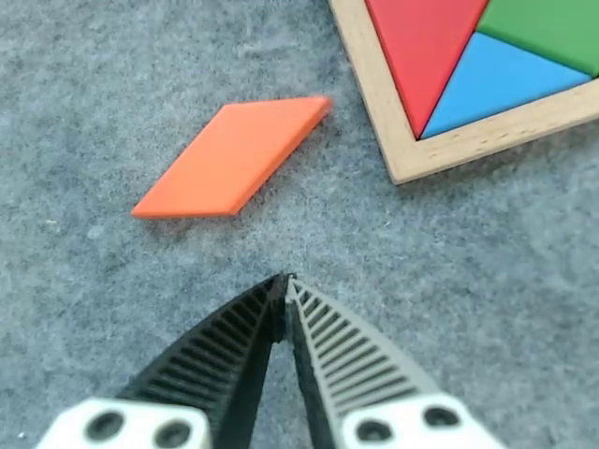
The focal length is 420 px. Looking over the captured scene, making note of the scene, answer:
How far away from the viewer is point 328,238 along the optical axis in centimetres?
13.4

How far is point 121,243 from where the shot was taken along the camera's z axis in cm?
14.6

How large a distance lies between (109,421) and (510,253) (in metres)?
0.11

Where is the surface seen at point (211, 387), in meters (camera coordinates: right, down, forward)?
(-0.017, 0.033, 0.084)

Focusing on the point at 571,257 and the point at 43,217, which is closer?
the point at 571,257

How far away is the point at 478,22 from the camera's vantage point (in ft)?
0.40

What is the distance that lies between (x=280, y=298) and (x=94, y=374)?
0.251ft

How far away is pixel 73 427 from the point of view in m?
0.07

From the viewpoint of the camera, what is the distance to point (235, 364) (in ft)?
0.30

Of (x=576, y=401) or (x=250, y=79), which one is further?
(x=250, y=79)

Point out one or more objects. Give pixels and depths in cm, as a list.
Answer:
- square wooden tray (373, 84): 12.6 cm
- flat orange parallelogram (229, 157): 13.2 cm

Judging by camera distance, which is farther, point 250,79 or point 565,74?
point 250,79

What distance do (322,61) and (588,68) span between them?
76 mm

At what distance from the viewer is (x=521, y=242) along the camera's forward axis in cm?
12.4

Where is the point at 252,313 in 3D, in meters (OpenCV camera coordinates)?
(-0.012, 0.023, 0.109)

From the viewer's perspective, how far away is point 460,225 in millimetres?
127

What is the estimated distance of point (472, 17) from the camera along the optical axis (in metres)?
0.12

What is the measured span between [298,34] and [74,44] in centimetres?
8.4
